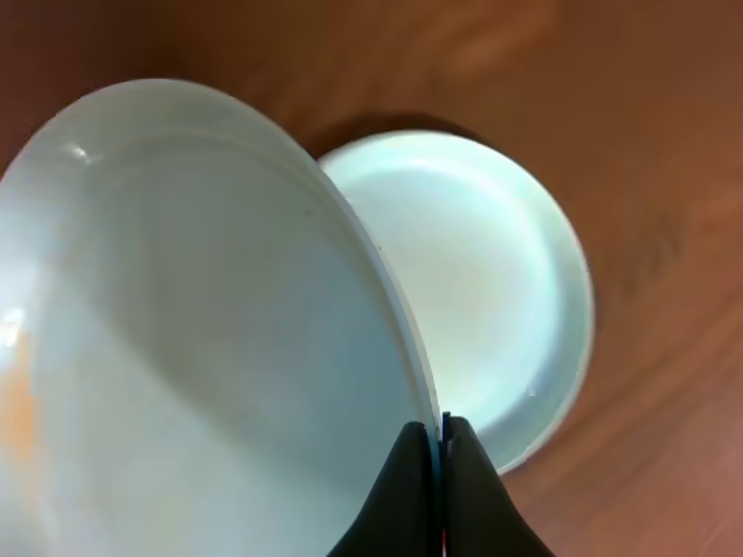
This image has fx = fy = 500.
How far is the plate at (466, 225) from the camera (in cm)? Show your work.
Actual span ≈ 19.5 cm
Edges: (414, 130), (558, 424)
Span in the image = sqrt((558 - 414)^2 + (424 - 130)^2) = 327 px
Depth = focal length * actual span / span in the image = 500 * 19.5 / 327 = 29.8 cm
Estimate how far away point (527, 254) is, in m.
0.309
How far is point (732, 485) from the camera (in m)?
0.359
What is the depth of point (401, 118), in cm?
29.4
